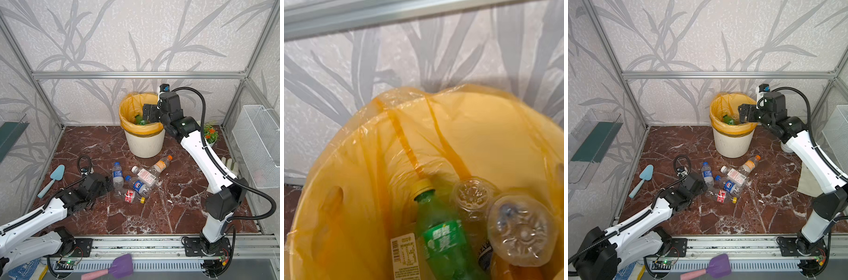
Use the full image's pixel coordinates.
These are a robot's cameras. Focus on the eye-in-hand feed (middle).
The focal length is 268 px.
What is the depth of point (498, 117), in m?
0.294
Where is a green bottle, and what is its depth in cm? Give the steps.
Pixel: (447, 261)
Edge pixels: (426, 260), (469, 242)
Apparent size = sqrt((469 - 426)**2 + (260 - 242)**2) = 47 px
Actual size ~ 5.8 cm
Distance = focal length * actual size / apparent size = 268 * 5.8 / 47 = 33.1 cm
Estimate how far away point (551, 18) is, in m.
0.309
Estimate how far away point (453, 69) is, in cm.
39.2
